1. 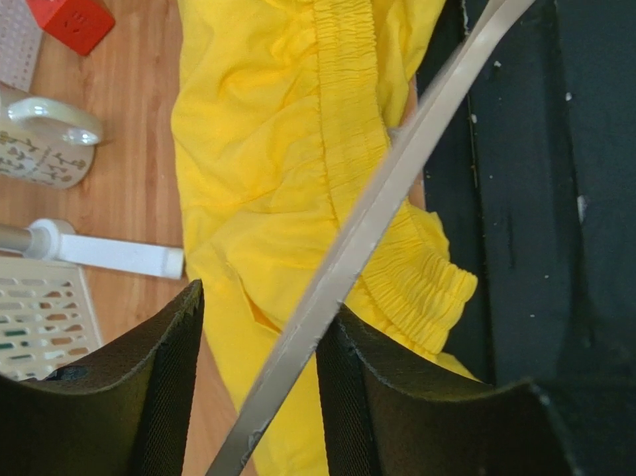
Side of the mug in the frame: left.
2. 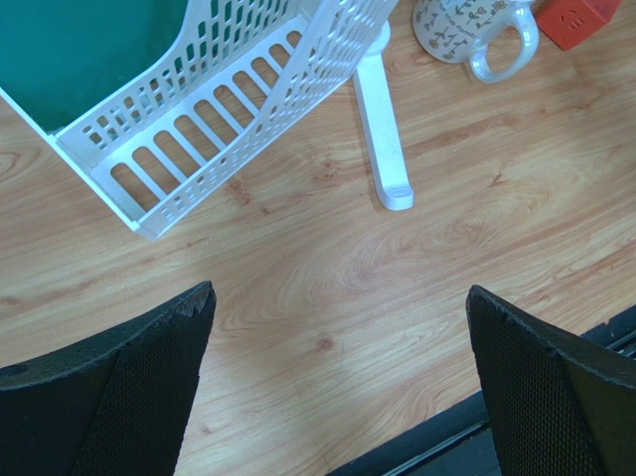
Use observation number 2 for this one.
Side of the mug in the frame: right.
